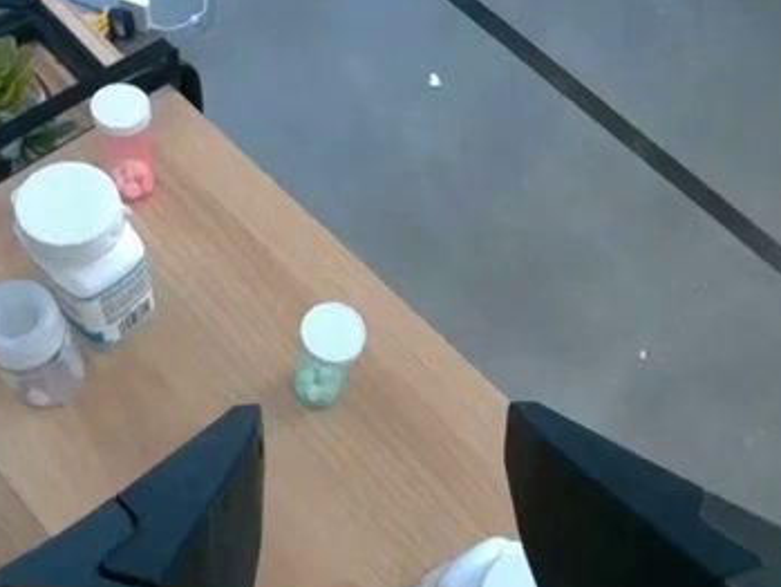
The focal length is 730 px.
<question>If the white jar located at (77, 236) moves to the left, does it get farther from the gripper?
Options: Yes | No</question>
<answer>Yes</answer>
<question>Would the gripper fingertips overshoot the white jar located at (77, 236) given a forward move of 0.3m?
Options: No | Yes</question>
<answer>Yes</answer>
